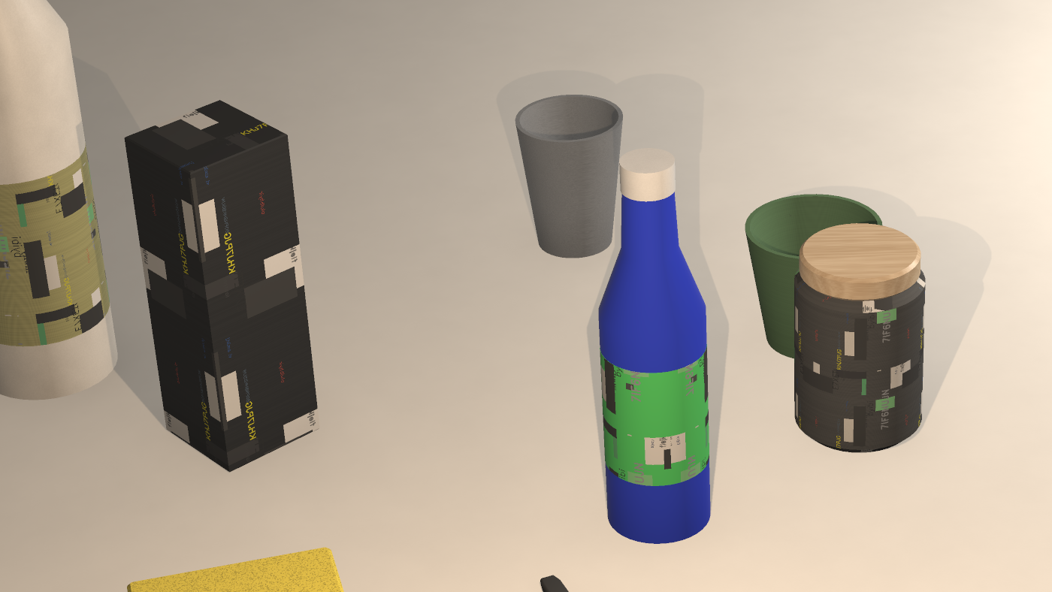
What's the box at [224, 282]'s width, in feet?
0.3 feet
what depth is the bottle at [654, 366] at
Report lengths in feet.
4.7 feet
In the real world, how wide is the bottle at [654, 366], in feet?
0.2 feet
